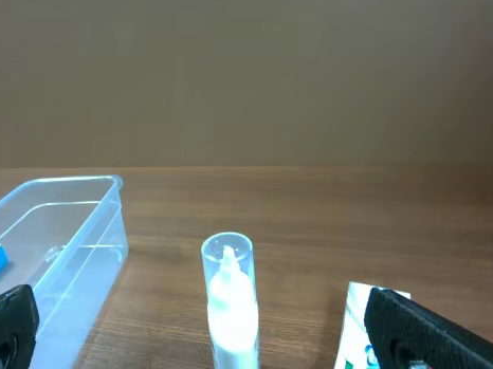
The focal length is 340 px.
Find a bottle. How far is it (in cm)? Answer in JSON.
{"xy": [226, 246], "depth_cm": 19.4}
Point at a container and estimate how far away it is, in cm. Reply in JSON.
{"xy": [55, 224], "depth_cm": 42.9}
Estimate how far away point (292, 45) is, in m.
0.511
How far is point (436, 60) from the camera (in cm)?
47.9
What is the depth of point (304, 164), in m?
0.599
